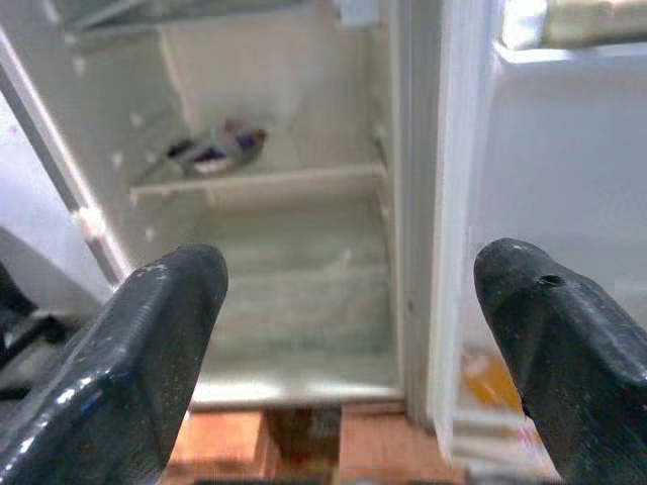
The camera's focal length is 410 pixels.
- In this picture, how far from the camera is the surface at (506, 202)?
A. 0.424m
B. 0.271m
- A
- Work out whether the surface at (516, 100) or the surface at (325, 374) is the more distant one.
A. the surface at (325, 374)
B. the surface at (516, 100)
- A
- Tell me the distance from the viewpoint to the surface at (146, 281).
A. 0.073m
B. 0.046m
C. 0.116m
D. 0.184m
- A
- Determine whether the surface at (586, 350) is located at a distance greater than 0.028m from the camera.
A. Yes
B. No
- A
